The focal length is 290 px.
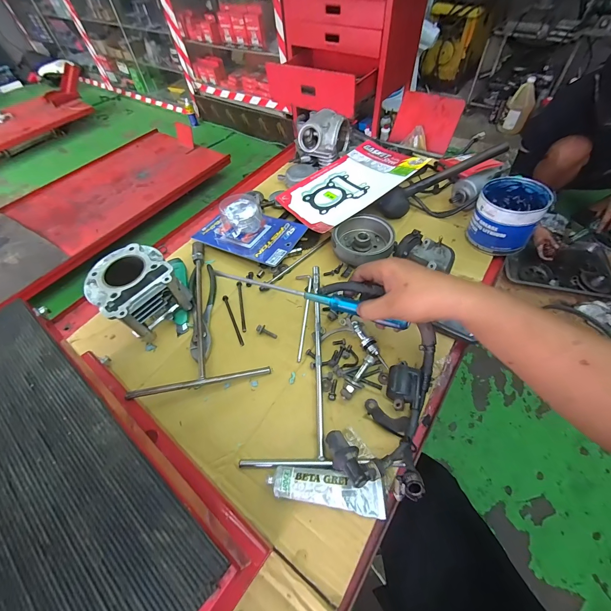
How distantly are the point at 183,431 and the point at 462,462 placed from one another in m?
0.932

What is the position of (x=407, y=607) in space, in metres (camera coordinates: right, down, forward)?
(0.146, 0.432, 0.416)

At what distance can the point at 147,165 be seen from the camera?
1.898m

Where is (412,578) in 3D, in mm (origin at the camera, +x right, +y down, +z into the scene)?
(160, 410, 437)

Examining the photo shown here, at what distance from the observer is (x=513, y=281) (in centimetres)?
128.7

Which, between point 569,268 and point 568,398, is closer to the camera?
point 568,398

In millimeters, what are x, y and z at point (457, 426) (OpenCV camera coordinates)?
(520, 415, 999)

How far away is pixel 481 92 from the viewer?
2.013 metres

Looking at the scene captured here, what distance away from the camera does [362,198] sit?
569 mm

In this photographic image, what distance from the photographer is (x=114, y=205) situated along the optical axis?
63.38 inches

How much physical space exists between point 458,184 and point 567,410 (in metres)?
0.460

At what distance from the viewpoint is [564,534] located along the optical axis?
2.708ft

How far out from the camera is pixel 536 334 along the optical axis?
11.25 inches

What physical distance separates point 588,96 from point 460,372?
42.32 inches

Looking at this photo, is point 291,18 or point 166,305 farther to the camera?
point 291,18

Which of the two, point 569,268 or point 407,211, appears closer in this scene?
point 407,211

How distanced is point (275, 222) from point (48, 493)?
0.510 m

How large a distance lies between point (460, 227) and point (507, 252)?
0.099m

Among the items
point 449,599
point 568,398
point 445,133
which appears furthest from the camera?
point 445,133

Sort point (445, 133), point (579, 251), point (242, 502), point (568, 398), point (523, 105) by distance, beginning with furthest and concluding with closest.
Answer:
point (523, 105) → point (579, 251) → point (445, 133) → point (242, 502) → point (568, 398)

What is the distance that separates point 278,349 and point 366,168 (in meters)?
0.452

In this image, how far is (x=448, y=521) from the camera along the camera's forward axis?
0.475 metres

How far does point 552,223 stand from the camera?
1482 millimetres
